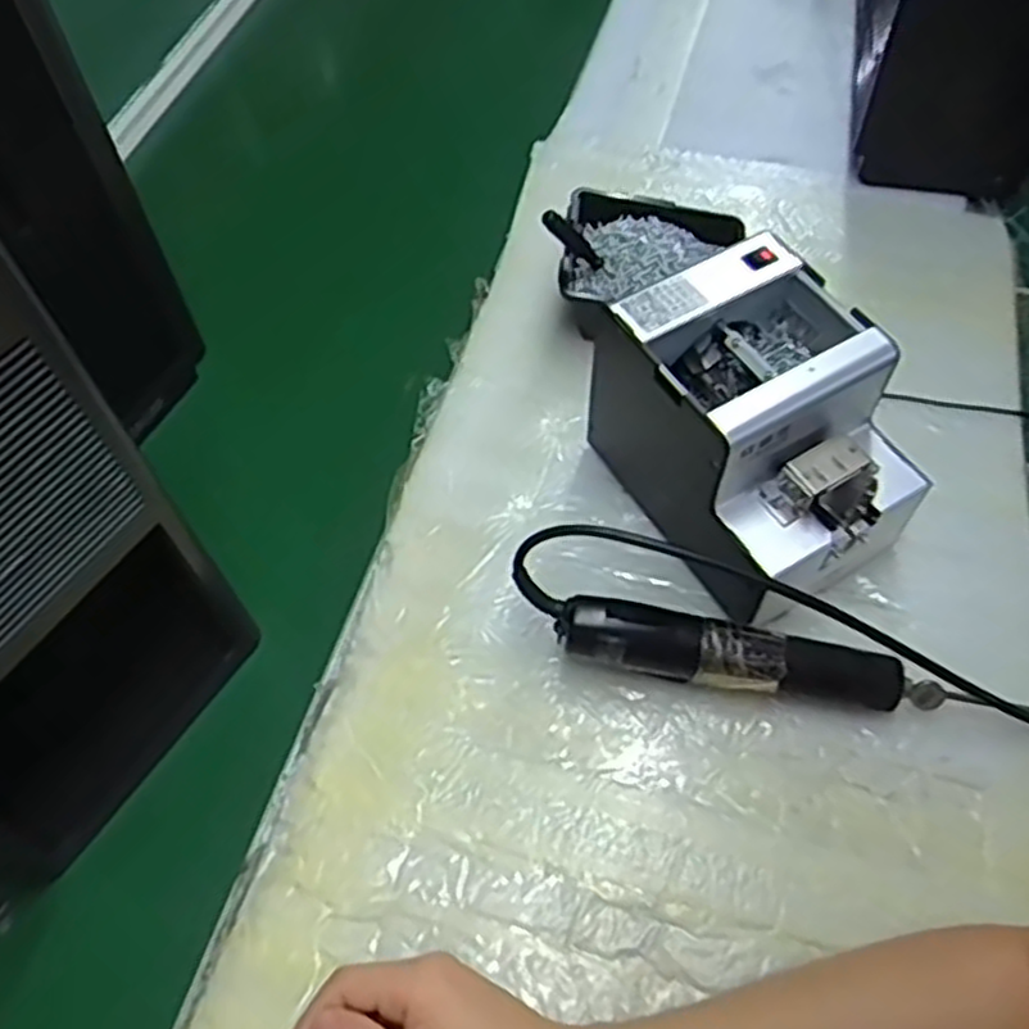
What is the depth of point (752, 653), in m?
0.521
